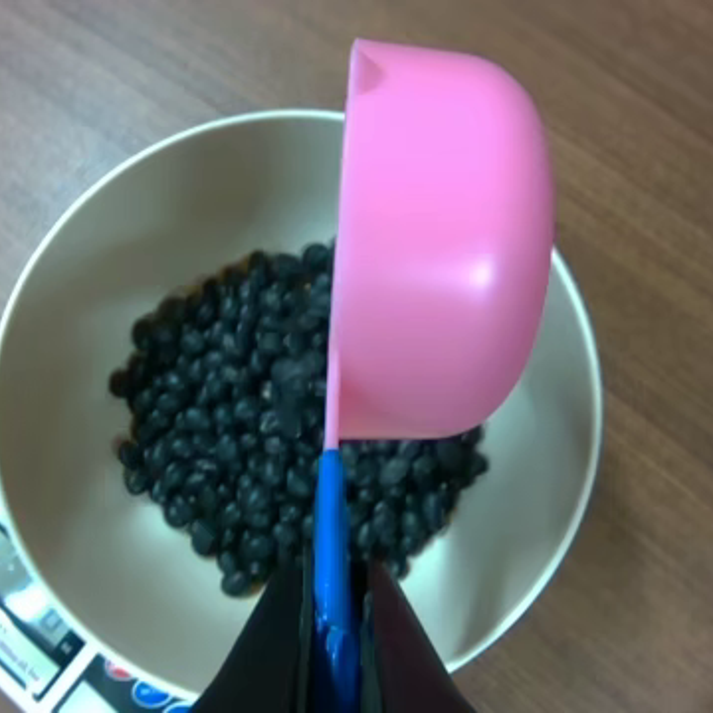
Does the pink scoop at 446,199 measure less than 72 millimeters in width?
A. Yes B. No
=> A
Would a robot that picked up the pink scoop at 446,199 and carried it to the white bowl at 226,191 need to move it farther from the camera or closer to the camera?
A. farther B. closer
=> A
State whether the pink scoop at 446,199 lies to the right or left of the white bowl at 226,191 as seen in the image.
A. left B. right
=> B
